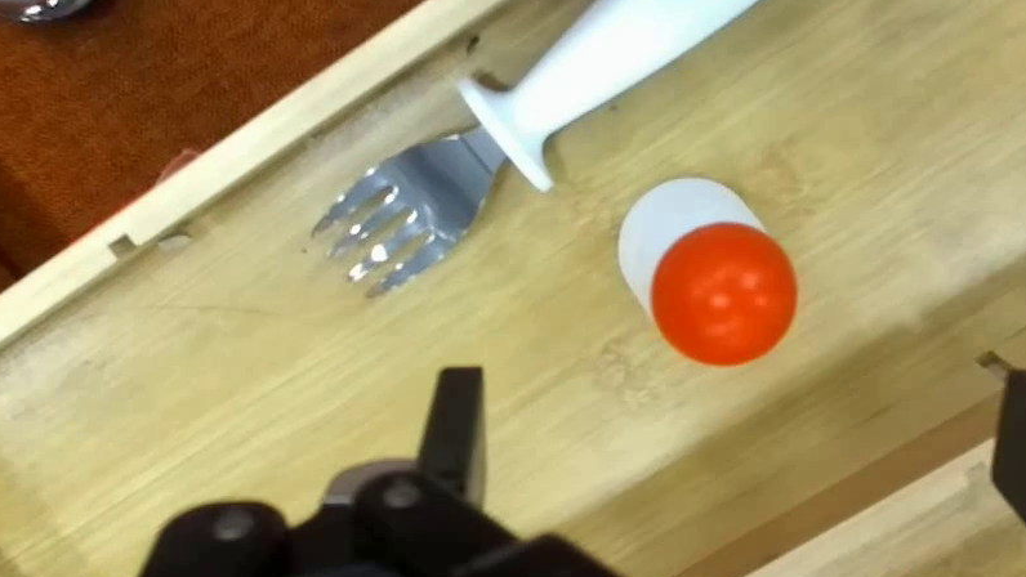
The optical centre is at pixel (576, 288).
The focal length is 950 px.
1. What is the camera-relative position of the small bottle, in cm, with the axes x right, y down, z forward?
[2.6, -0.4, 18.1]
